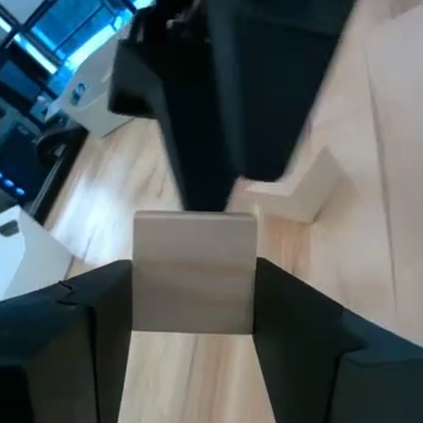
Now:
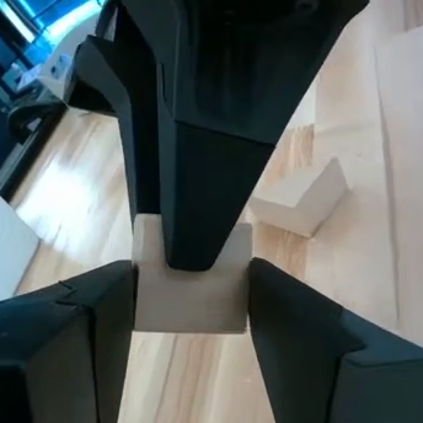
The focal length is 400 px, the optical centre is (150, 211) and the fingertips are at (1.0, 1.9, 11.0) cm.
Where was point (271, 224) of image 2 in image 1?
[274, 215]
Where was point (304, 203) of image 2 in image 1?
[300, 191]
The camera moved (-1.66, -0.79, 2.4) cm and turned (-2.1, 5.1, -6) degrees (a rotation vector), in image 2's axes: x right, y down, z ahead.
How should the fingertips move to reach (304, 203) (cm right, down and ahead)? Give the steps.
Match in image 1: (300, 191)
Lens distortion: small
Corrected for the turn = (300, 191) rotated by (2.1, -5.1, 6) degrees = (263, 191)
Disparity in x = 263 − 304 = -41 px
Pixels from centre = 263 − 150 = 113 px
Depth = (focal length × move right − pixels from centre × move ahead) / disparity = (400 × (-1.66) − 113 × 2.4) / (-41) = (-664 − 271.2) / (-41) = -935.2 / (-41) = 22.8 cm
Right of the camera = (x − centre x) × depth / focal length = (304 − 150) × 22.8 / 400 = 8.8 cm
Down from the camera = (y − centre y) × depth / focal length = (203 − 211) × 22.8 / 400 = -0.5 cm
From the fingertips = (right, down, depth) − fingertips = (8.8, -0.5, 22.8) − (1.0, 1.9, 11.0) = (7.8, -2.4, 11.8) cm
Would closing now pinch that exact spot? no
